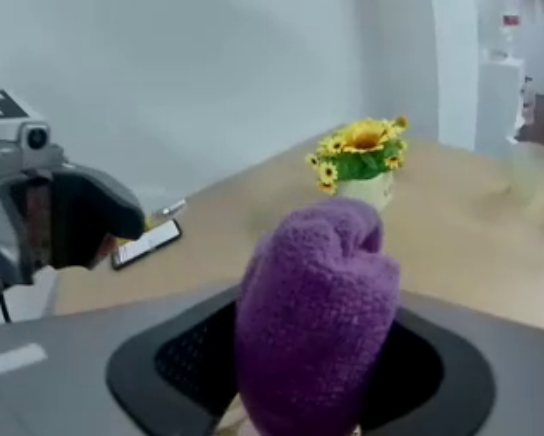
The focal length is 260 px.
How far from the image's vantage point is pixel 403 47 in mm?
815

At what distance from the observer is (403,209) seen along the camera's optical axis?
0.473 metres

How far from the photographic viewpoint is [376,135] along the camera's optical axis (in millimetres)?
413

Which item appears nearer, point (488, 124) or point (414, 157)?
point (414, 157)

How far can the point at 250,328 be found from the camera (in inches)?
2.96

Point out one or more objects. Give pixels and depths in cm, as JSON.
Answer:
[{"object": "bunched purple cloth", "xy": [312, 328], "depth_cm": 6.6}]

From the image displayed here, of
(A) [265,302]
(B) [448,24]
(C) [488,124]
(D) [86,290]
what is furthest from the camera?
(C) [488,124]

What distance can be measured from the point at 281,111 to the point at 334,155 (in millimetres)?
450

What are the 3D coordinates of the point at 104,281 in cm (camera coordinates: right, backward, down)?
(-35.6, -52.5, 14.6)

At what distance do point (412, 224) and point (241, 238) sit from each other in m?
0.330

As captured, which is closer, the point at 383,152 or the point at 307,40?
the point at 383,152

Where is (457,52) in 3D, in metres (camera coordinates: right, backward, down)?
(0.809, -0.811, -0.694)

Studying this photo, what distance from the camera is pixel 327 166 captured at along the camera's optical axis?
41.6cm

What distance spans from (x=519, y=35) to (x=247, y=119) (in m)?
1.681

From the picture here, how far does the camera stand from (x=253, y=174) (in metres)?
0.763

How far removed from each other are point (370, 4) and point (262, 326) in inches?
47.46

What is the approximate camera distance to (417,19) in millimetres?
702

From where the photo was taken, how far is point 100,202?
174 mm
